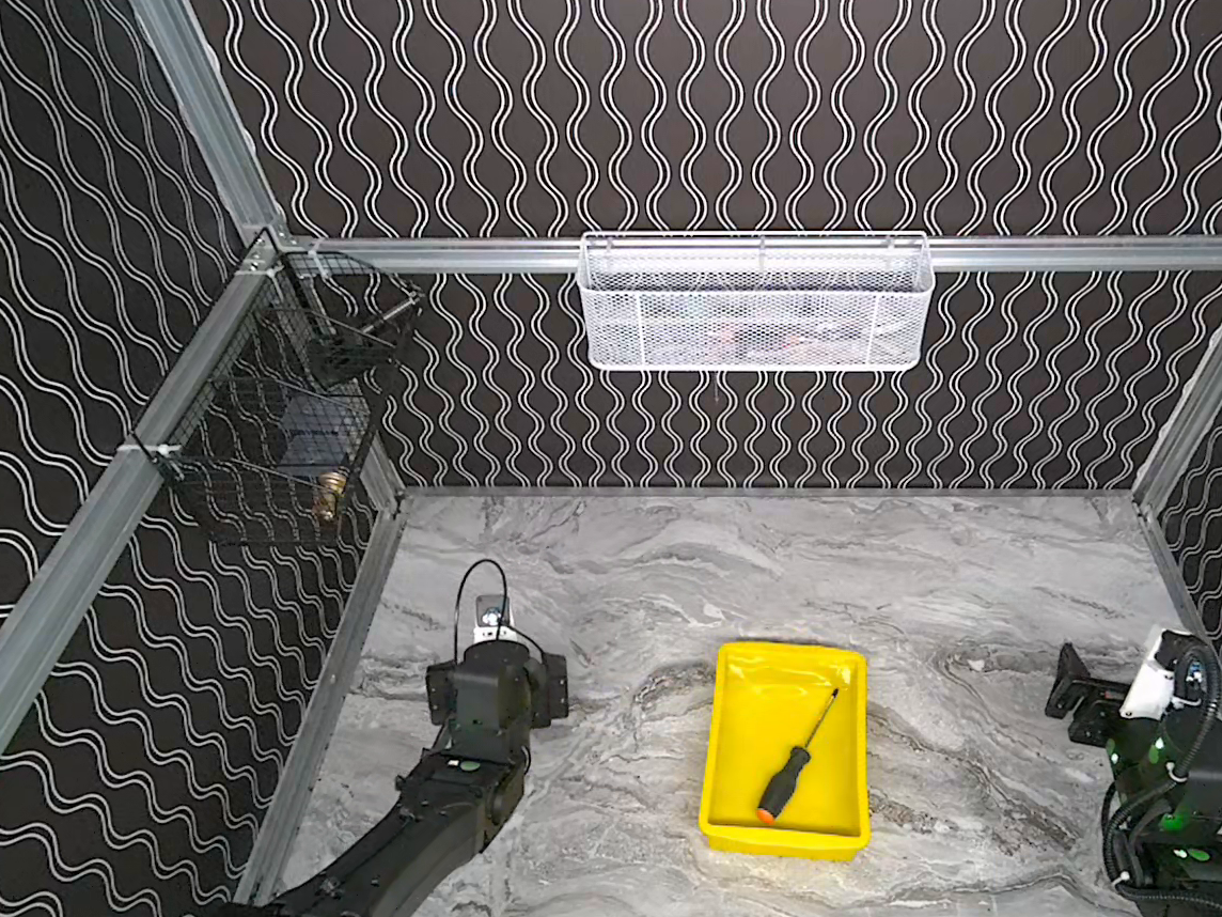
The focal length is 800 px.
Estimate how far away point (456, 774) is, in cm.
65.2
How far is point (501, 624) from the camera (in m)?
0.758
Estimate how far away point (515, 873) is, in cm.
87.0
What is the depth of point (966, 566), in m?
1.142
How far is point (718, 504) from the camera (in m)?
1.216
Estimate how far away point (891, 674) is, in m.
1.028
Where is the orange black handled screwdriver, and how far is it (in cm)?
(776, 795), 89.4 cm
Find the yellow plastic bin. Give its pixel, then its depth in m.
(768, 700), 1.005 m
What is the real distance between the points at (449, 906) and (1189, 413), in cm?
114.2
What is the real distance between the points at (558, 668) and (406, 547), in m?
0.456
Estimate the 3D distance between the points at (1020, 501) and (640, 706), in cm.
66.7
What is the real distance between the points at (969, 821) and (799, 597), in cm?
36.4
